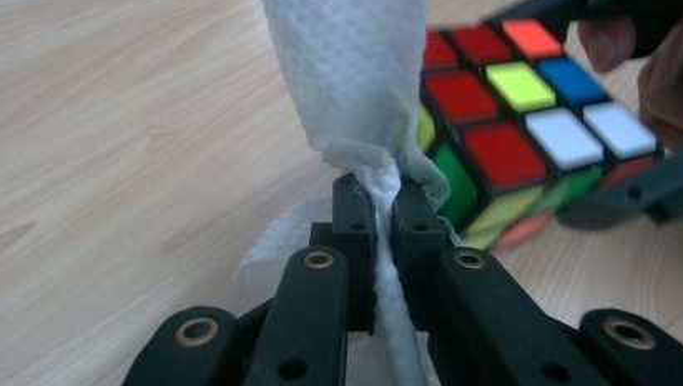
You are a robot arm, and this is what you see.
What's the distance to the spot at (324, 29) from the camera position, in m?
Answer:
0.074 m
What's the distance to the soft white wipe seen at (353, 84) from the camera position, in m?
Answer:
0.081 m
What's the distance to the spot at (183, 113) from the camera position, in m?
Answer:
0.221 m
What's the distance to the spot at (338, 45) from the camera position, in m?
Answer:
0.076 m
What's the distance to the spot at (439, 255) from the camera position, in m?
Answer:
0.077 m
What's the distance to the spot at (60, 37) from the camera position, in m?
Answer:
0.237 m
